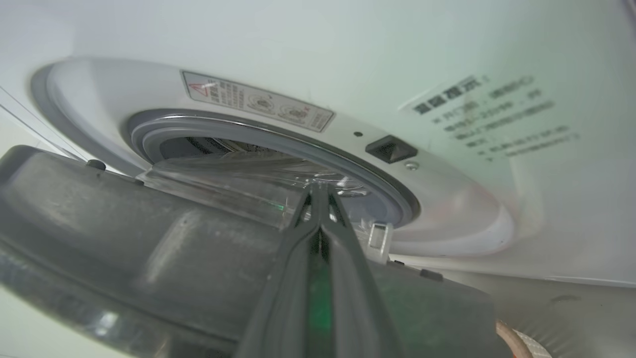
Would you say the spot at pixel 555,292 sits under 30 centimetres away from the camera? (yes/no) No
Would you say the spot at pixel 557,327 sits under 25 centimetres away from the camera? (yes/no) No
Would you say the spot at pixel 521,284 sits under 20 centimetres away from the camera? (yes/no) No
